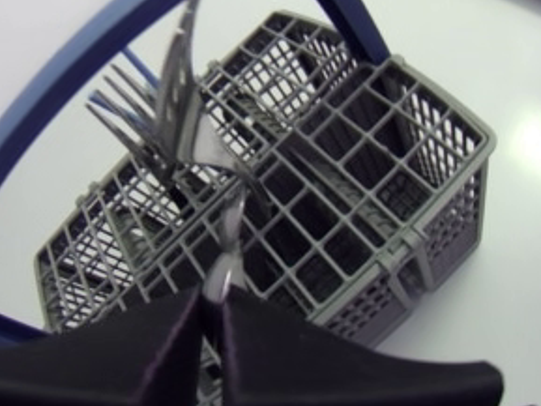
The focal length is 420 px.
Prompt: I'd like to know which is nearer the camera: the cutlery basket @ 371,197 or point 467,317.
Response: The cutlery basket @ 371,197

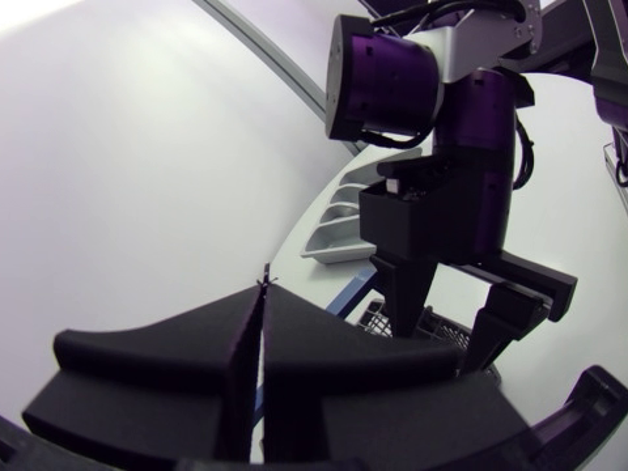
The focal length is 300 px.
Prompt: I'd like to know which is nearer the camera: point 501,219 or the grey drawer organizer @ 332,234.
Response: Point 501,219

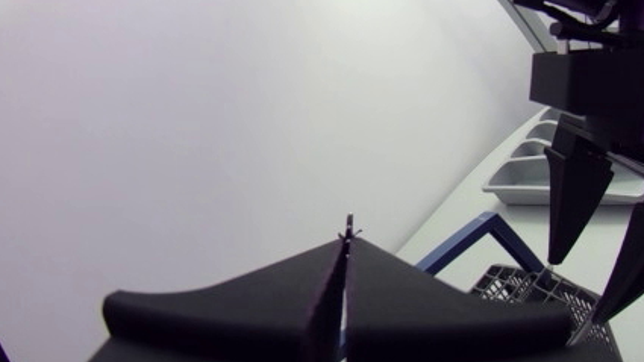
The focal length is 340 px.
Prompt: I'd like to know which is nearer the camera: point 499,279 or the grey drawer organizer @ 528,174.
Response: Point 499,279

